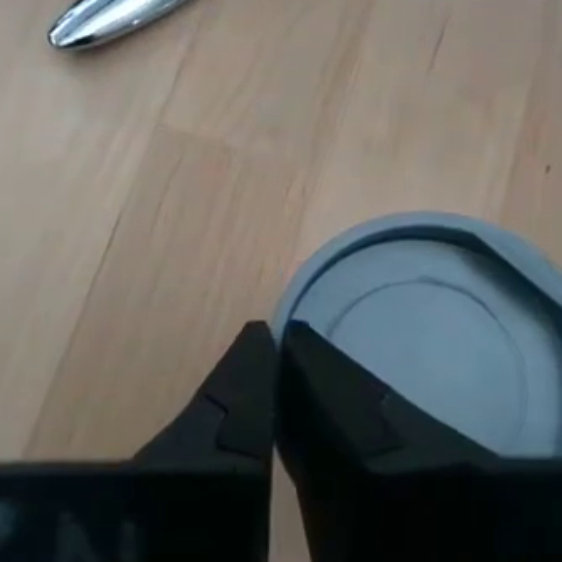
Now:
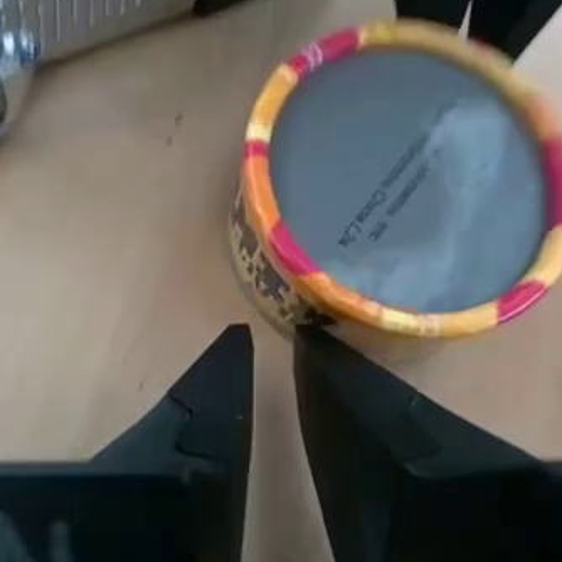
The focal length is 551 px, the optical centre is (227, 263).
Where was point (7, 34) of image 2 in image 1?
out of view
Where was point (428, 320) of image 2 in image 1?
out of view
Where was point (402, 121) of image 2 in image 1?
out of view
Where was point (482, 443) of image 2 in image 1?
on the gripper
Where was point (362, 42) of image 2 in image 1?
out of view
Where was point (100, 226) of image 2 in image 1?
out of view
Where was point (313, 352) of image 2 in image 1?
on the gripper
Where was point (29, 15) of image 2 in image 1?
out of view
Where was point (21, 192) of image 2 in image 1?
out of view
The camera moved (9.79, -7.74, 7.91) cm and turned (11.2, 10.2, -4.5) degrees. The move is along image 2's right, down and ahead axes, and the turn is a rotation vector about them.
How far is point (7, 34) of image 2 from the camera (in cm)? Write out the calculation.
Same point in image 1: out of view, so can't triangulate
Depth ≈ 11.8 cm
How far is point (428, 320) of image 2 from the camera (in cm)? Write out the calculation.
Same point in image 1: out of view, so can't triangulate
Depth ≈ 8.9 cm
